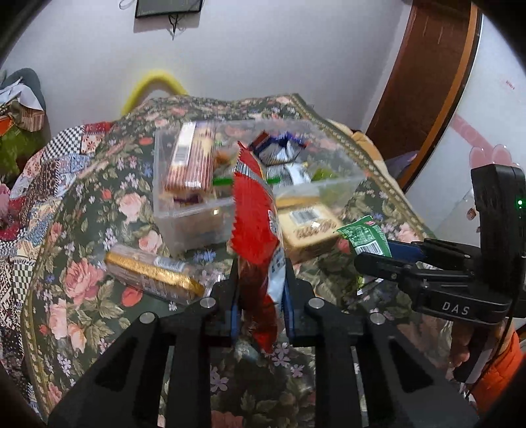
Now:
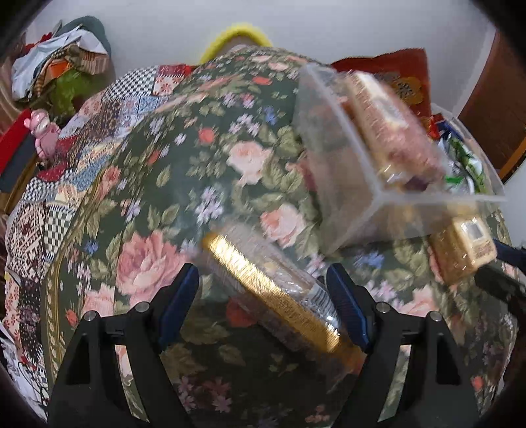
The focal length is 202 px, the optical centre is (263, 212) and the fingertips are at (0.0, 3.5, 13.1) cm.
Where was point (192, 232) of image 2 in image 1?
[101, 256]
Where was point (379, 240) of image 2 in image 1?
[210, 244]
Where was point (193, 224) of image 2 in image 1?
[102, 251]
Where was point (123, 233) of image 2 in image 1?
[67, 264]
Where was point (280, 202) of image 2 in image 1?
[149, 230]
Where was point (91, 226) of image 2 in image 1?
[48, 265]
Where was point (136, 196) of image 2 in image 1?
[71, 240]
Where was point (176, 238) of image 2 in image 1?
[94, 261]
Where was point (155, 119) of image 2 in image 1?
[79, 184]
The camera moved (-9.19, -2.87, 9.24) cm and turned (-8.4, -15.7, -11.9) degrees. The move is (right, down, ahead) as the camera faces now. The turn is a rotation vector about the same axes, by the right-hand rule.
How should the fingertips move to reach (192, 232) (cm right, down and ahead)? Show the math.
Match in image 1: (101, 256)
Lens distortion: too large to triangulate
Depth by eye ≈ 14.7 cm
Right of the camera ≈ -5.4 cm
Down from the camera ≈ 1.5 cm
Offset = (right, down, depth) − fingertips = (-5.4, 1.5, 14.7) − (0.0, 3.5, 13.1) = (-5.4, -2.0, 1.6) cm
Between the fingers? no
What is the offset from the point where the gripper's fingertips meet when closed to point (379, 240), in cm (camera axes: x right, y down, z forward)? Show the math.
Match in image 1: (210, 244)
Lens distortion: too large to triangulate
Depth by eye ≈ 13.7 cm
Right of the camera ≈ 9.0 cm
Down from the camera ≈ 2.2 cm
Offset = (right, down, depth) − fingertips = (9.0, 2.2, 13.7) − (0.0, 3.5, 13.1) = (9.0, -1.3, 0.6) cm
Between the fingers? no
